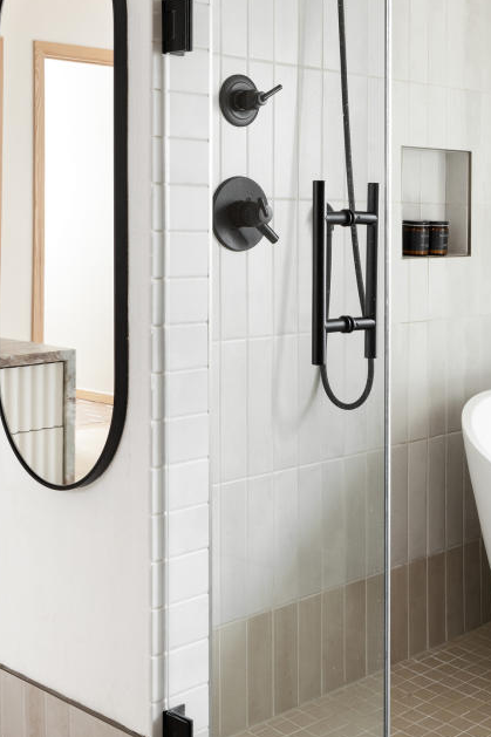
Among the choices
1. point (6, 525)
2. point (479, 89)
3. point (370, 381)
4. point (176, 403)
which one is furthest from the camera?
point (479, 89)

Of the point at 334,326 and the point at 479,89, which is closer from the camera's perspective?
the point at 334,326

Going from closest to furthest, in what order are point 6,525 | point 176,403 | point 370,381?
1. point 370,381
2. point 176,403
3. point 6,525

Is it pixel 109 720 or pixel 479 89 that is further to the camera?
pixel 479 89

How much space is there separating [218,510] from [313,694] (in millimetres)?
363

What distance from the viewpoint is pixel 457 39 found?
3.32m

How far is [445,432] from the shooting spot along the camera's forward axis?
3.48m

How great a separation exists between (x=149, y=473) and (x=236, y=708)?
0.45 metres

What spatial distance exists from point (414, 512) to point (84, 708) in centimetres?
138

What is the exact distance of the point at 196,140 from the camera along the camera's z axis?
2068 mm

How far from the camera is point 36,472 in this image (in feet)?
7.67

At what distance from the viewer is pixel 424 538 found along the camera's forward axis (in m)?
3.44

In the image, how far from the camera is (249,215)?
1.91 metres

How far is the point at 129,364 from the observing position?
6.98 ft

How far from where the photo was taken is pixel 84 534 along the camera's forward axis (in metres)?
2.27

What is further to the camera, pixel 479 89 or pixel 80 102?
pixel 479 89

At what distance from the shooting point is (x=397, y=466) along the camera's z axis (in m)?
3.33

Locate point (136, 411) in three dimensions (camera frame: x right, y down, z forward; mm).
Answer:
(-199, 76, 2119)

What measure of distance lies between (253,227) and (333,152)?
22 cm

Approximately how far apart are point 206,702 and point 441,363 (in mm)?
1539

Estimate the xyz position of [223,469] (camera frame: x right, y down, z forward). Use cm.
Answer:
(-4, 18, 207)

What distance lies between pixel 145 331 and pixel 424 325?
1468mm

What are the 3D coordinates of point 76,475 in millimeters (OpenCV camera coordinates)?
(-325, 201, 2260)
